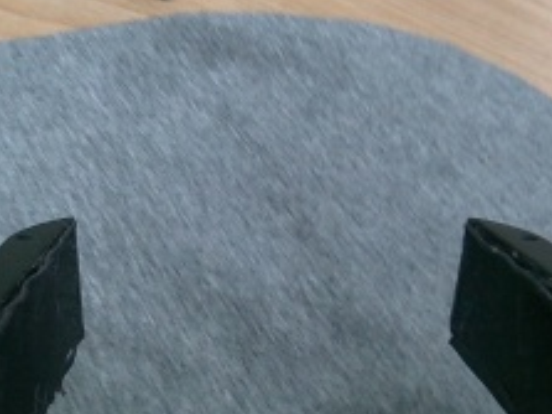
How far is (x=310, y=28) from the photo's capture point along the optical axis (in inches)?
6.59

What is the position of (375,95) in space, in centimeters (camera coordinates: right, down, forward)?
(2.9, -3.3, 16.3)

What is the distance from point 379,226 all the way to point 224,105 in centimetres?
5.5

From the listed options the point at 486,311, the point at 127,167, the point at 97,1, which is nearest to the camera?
the point at 486,311

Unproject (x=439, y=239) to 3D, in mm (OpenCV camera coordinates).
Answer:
(42, 8, 145)

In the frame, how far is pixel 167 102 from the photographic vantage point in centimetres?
14.9

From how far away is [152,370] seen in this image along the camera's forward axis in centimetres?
11.6

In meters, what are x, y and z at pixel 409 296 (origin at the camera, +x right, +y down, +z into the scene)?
(0.032, 0.022, 0.135)

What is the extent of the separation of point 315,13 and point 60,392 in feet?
0.458

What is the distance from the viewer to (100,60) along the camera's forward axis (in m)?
0.150

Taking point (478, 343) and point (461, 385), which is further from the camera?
point (461, 385)

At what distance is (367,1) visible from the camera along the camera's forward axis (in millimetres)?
189

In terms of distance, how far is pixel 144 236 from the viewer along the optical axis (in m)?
0.130

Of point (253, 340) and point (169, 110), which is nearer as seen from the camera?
point (253, 340)

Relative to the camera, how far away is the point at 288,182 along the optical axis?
0.145 meters

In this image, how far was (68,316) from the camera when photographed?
0.086 meters

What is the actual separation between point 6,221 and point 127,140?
3.7 cm

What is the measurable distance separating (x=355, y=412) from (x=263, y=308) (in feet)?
0.100

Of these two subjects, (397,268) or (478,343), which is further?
(397,268)

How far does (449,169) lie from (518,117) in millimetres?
31

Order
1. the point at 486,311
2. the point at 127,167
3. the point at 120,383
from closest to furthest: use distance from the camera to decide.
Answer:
the point at 486,311
the point at 120,383
the point at 127,167

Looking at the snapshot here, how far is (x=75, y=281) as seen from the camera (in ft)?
0.296

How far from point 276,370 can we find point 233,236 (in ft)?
0.111
